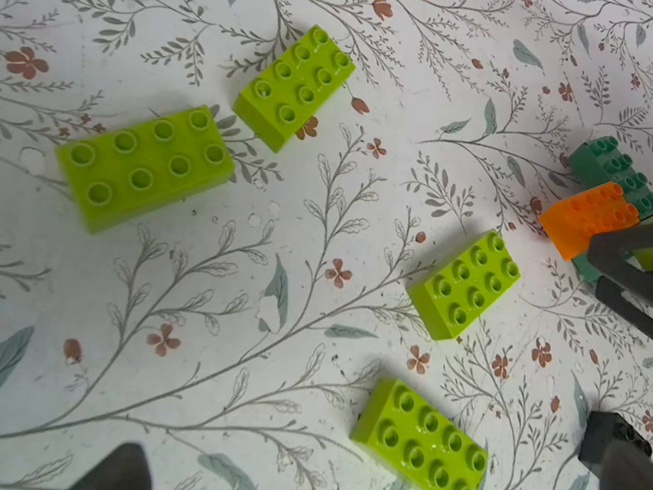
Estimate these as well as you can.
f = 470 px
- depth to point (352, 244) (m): 0.252
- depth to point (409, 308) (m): 0.256
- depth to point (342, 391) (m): 0.234
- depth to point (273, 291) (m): 0.232
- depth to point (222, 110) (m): 0.241
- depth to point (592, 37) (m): 0.387
